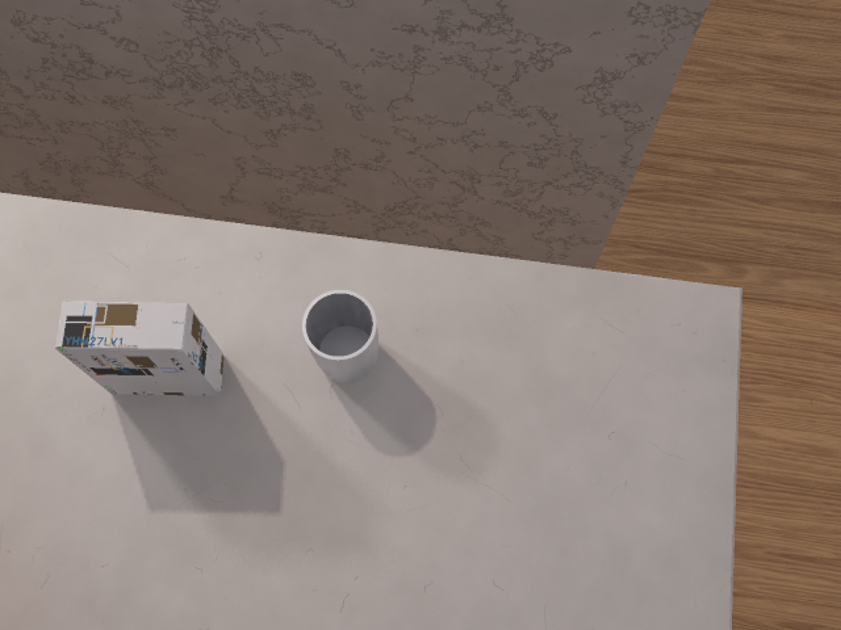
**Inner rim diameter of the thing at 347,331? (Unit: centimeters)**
4

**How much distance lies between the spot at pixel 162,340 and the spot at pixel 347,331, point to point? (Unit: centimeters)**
13

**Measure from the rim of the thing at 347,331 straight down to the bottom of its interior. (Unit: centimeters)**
5

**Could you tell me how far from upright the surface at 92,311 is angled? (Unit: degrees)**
90

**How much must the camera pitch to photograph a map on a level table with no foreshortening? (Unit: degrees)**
20

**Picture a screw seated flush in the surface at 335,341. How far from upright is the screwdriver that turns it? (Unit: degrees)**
0

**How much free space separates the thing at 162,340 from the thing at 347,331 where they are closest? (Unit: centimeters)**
6

